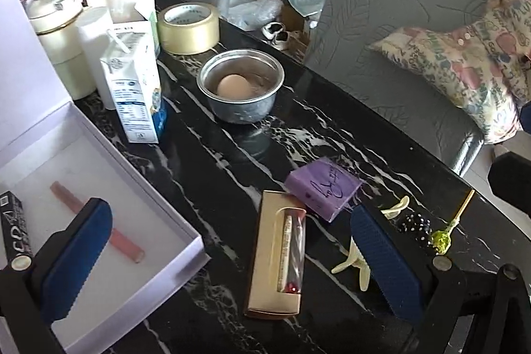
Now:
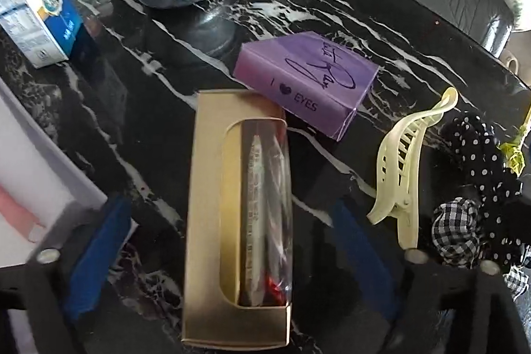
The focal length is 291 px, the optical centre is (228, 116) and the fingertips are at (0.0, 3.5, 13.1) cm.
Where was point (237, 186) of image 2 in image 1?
[280, 239]
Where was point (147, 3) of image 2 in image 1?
[220, 116]
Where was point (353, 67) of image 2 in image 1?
[344, 184]
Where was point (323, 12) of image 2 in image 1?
[334, 140]
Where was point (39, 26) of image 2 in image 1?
[147, 118]
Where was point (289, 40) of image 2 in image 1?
[313, 166]
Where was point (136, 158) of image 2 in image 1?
[211, 220]
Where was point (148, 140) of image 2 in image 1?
[219, 210]
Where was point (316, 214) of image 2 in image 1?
[313, 261]
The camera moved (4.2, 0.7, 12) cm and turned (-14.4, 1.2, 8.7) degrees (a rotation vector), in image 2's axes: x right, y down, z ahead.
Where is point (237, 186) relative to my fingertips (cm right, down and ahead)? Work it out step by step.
In image 1: (280, 239)
Lens distortion: too large to triangulate
Estimated depth ≈ 10.3 cm
Right of the camera = (x − centre x) × depth / focal length = (237 − 228) × 10.3 / 291 = 0.3 cm
Down from the camera = (y − centre y) × depth / focal length = (186 − 116) × 10.3 / 291 = 2.5 cm
Offset = (right, down, depth) − fingertips = (0.3, 2.5, 10.3) − (0.0, 3.5, 13.1) = (0.3, -1.0, -2.8) cm
If I closed now, would that point be between the fingertips? maybe
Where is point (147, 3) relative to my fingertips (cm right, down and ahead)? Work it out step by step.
In image 1: (220, 116)
Lens distortion: too large to triangulate
Estimated depth ≈ 21.4 cm
Right of the camera ≈ -6.5 cm
Down from the camera ≈ -9.0 cm
Offset = (right, down, depth) − fingertips = (-6.5, -9.0, 21.4) − (0.0, 3.5, 13.1) = (-6.5, -12.5, 8.3) cm
If I closed now, would that point be between the fingertips? no
